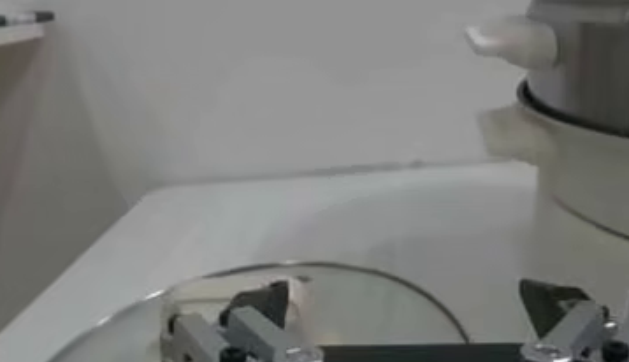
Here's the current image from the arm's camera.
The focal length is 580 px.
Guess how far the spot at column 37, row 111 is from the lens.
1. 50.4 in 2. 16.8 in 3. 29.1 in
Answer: 3.
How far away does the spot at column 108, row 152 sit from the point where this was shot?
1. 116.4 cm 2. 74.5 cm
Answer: 2.
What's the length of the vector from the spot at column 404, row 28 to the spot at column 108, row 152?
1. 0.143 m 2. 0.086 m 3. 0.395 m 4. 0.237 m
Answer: 3.
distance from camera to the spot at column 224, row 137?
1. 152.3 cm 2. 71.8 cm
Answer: 2.
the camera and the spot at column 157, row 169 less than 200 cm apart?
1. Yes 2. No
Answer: 1.
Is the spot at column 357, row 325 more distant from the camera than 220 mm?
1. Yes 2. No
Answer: 1.
